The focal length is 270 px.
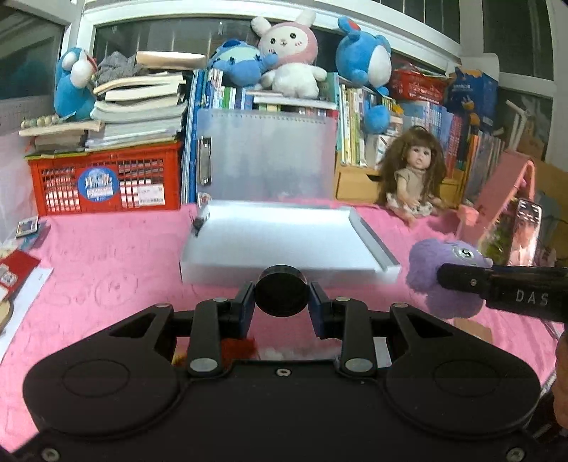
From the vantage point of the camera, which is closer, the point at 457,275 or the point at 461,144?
the point at 457,275

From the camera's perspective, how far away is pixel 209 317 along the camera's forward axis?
8.4 cm

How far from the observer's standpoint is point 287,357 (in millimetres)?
223

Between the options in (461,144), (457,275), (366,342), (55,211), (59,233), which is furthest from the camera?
(461,144)

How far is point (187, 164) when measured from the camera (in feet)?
1.778

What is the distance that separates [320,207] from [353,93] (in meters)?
0.355

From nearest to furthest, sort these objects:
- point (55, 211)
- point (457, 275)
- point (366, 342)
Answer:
point (366, 342) < point (457, 275) < point (55, 211)

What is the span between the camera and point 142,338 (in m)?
0.065

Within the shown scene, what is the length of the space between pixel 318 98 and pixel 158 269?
1.774ft

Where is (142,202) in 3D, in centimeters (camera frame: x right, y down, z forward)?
(-30.7, -4.6, 52.1)

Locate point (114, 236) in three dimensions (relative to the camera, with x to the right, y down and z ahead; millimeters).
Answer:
(-305, 24, 410)

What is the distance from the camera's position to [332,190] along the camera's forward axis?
63.8 cm

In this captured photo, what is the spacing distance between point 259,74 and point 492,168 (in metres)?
0.880

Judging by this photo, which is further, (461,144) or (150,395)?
(461,144)

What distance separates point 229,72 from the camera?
0.538 meters

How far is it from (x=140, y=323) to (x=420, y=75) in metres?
0.906

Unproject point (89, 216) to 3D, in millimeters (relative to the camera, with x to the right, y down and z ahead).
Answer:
(-420, -16, 467)

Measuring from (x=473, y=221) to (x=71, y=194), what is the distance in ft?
2.907

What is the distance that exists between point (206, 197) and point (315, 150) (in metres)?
0.274

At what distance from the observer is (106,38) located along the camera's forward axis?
0.530 metres

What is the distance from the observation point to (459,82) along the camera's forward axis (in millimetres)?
710

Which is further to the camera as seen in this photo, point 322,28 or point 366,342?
point 322,28

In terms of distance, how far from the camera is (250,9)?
58.4 centimetres
